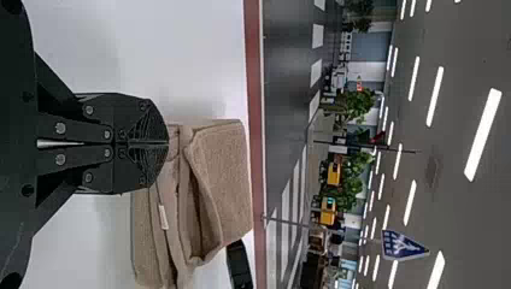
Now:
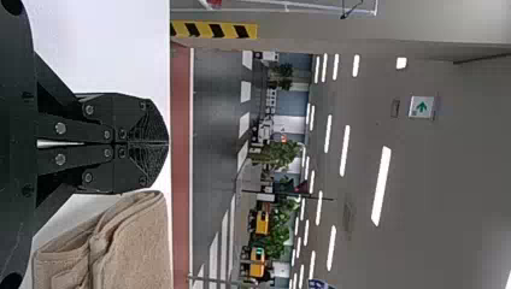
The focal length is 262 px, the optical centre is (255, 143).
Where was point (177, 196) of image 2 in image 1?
[251, 143]
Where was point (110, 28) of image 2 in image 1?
out of view
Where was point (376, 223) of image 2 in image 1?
[470, 178]
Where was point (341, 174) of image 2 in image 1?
[428, 124]
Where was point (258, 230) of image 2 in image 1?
[329, 181]
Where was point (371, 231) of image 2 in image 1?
[463, 187]
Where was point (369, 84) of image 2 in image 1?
[478, 10]
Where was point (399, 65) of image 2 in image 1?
out of view
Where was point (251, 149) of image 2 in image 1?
[323, 100]
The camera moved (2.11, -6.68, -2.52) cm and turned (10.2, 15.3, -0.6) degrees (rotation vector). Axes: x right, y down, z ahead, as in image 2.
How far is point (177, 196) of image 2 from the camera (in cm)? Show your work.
Same point in image 1: (251, 143)
Lens distortion: small
Without the rotation = (251, 143) rotated by (-10.2, -15.3, 0.6) degrees = (178, 191)
Disparity in y = 191 - 196 = -5 px, too small to triangulate
Estimated depth ≈ 309.0 cm
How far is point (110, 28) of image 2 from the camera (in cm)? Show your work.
Same point in image 1: out of view, so can't triangulate
Estimated depth ≈ 32.7 cm
